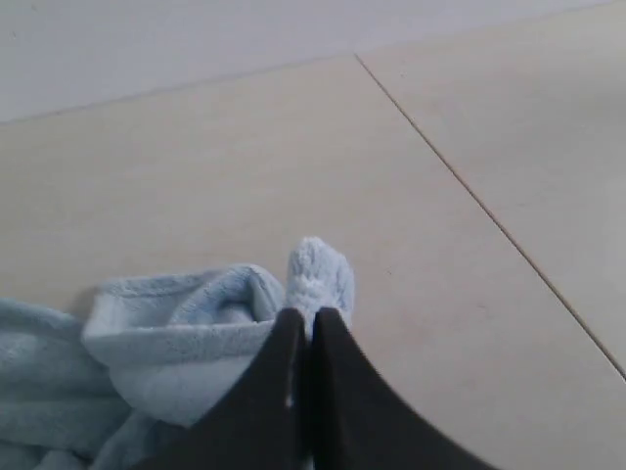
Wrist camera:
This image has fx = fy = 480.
Quick one: depth of point column 212, row 414 in m? Just the number. 0.072
Work out how far point column 330, row 84 is from the camera's viewpoint. [m] Just the number. 0.605
Tell me the distance from the viewpoint to point column 424, row 35. [m] Just the number. 0.676
Say how much deeper point column 280, row 229 sits than point column 21, row 312. [m] Just the number. 0.096
What's the distance from my viewpoint to point column 99, row 121 in m? Just the number. 0.544
Is point column 468, row 117 less than 1 metre away from where the picture was taken? yes
Distance of point column 330, row 84 relative to point column 99, row 121 in m? Just the number. 0.274
